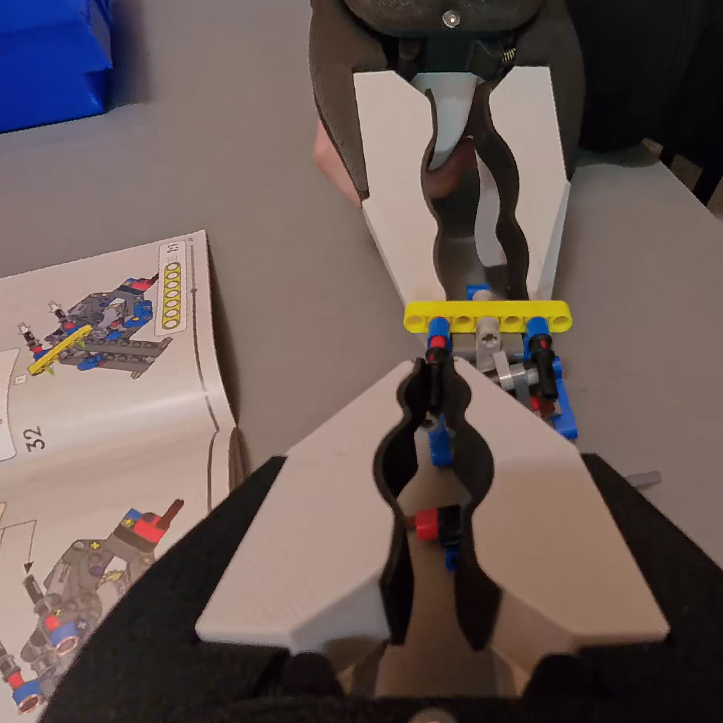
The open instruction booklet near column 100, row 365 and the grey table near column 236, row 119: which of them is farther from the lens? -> the grey table
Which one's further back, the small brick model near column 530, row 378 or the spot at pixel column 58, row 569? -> the spot at pixel column 58, row 569
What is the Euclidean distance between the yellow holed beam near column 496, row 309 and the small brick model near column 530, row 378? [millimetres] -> 28 millimeters
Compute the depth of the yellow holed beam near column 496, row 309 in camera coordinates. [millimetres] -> 157 millimeters
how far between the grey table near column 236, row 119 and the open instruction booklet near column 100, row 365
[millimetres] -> 212 millimeters
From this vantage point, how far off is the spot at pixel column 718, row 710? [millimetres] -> 46 millimeters
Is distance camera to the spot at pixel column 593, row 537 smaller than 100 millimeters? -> yes
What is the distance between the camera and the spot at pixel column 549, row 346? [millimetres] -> 144 millimeters
